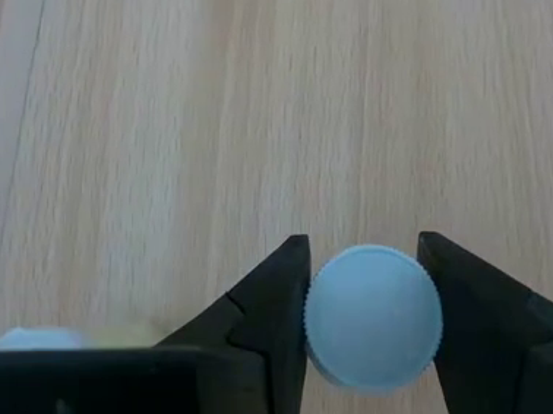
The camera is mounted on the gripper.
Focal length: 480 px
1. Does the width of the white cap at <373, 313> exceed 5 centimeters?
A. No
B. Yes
A
